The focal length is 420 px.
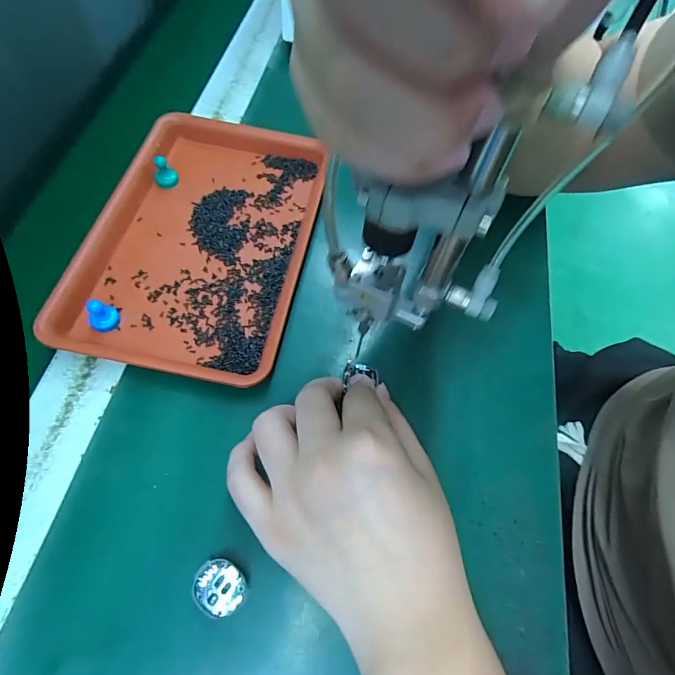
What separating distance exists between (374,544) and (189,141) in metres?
0.37

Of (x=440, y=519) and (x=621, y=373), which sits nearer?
(x=440, y=519)

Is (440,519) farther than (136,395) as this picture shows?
No

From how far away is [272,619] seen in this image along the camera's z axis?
0.23 meters

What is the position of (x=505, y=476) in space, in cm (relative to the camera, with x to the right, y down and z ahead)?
(10.7, 8.9, 27.0)

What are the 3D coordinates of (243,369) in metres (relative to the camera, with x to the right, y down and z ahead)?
(-0.064, 0.022, 0.287)

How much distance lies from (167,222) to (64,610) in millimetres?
267

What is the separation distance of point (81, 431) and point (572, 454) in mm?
367

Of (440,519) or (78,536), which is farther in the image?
(78,536)

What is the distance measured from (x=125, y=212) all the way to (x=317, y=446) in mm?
255

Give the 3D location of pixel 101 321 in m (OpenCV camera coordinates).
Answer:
(-0.163, -0.011, 0.293)

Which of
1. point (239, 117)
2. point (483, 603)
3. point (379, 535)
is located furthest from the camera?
point (239, 117)

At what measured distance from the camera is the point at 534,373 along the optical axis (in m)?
0.30

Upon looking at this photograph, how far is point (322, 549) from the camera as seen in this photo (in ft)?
0.64

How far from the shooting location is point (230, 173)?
376mm

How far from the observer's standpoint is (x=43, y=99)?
1.15 meters

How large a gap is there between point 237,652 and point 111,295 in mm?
243

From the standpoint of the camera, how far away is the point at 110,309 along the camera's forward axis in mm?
299

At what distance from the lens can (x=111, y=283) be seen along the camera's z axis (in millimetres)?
316

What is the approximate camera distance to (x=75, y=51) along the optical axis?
1.07 meters

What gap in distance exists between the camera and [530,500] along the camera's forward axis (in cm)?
26.9

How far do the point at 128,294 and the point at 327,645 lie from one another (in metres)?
0.26

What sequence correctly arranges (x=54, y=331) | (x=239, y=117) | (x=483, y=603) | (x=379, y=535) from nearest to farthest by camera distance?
(x=379, y=535) → (x=483, y=603) → (x=54, y=331) → (x=239, y=117)
